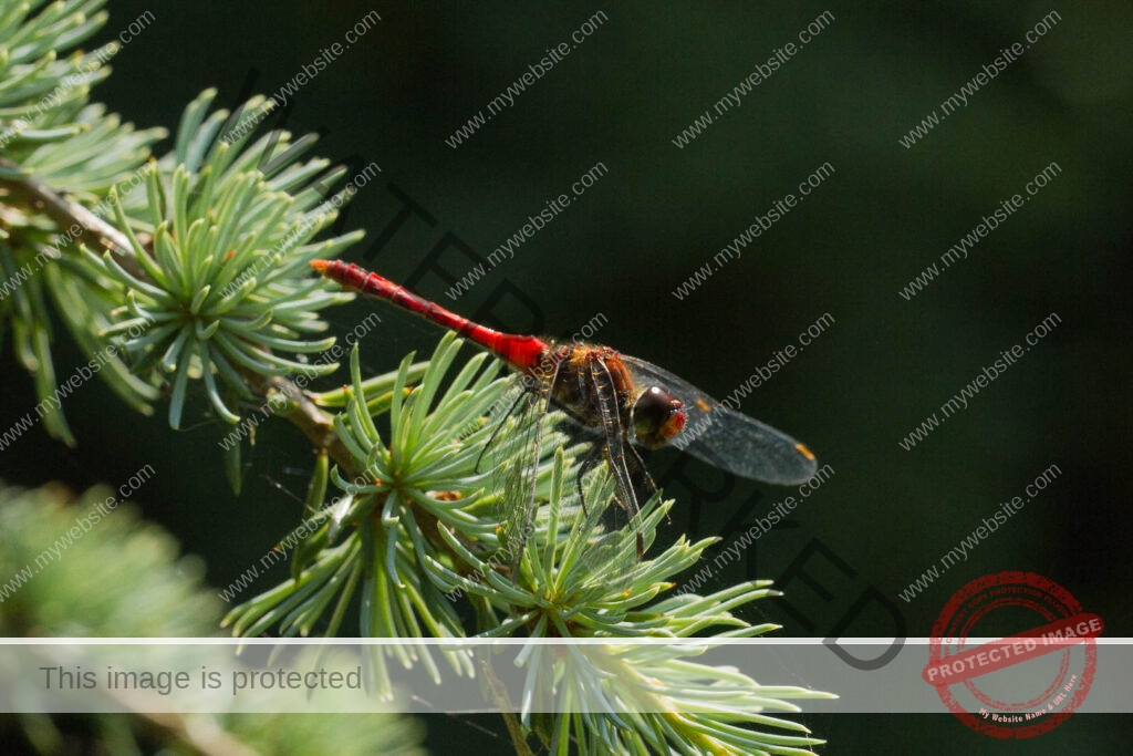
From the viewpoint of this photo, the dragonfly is 9.7cm away.
